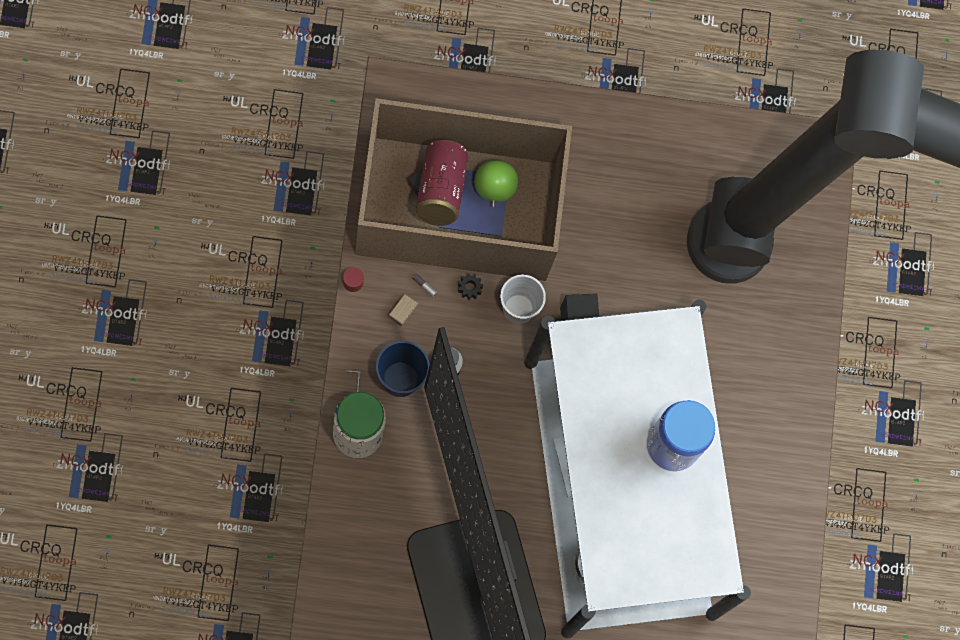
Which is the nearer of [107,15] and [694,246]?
[694,246]

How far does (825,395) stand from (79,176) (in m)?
1.573

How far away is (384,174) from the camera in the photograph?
12.081 feet

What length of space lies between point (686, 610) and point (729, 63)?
4.683 feet

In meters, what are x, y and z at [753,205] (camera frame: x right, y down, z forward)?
(0.399, -0.167, 3.420)

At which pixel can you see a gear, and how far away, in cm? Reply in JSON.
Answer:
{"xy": [470, 292], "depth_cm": 363.1}

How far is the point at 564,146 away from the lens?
355.5 centimetres

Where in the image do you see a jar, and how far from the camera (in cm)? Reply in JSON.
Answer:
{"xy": [359, 424], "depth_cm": 343.2}

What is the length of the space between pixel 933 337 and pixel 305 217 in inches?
48.23

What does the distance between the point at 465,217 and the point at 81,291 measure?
103.3 centimetres

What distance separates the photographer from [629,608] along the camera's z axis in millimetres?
3544

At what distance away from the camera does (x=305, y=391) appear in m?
4.385

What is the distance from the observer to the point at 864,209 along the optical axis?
4.555 m

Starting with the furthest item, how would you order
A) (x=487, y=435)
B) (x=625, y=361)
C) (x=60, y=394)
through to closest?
(x=60, y=394) → (x=487, y=435) → (x=625, y=361)

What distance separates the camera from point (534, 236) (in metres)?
3.677

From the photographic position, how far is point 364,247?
3.602 m

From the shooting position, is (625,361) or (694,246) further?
(694,246)

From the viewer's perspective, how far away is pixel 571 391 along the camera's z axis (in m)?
3.355

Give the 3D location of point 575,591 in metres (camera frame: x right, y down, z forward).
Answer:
(0.144, 0.410, 3.544)
